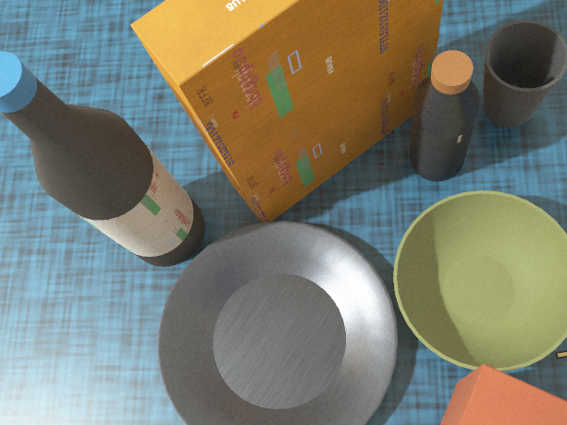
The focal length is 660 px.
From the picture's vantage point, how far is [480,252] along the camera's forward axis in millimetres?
599

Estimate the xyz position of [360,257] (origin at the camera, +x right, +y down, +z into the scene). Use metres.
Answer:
(0.070, 0.041, 0.596)

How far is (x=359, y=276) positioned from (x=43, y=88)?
1.044ft

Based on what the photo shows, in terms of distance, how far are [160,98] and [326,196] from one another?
0.211 m

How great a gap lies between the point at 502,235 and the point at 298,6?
1.014ft

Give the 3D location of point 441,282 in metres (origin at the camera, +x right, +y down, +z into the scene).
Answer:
(0.144, 0.064, 0.596)

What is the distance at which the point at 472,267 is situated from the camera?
1.956 ft

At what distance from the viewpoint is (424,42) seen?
1.768 ft

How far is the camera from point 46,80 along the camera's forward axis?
0.735 m

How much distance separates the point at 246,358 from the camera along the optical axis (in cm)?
60.2

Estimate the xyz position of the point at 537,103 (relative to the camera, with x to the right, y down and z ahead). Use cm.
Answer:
(22.7, -9.8, 58.3)

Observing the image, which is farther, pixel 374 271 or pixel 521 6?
pixel 521 6

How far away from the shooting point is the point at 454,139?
1.772 ft

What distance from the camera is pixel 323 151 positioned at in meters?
0.588

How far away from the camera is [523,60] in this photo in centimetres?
61.2

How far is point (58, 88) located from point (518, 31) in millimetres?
477

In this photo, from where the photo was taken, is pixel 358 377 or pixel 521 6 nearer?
pixel 358 377

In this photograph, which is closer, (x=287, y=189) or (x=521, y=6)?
(x=287, y=189)

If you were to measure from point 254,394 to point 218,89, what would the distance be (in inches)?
11.82

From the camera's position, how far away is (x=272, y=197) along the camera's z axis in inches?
23.49

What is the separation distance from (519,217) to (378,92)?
6.52 inches
